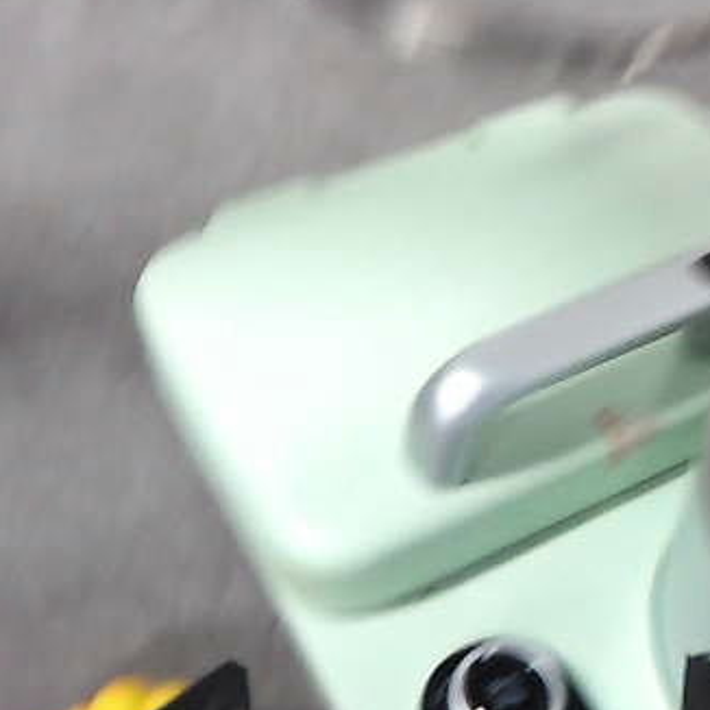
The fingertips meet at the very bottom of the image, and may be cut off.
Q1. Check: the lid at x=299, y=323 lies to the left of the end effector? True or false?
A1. True.

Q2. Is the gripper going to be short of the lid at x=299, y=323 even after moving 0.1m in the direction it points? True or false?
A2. True.

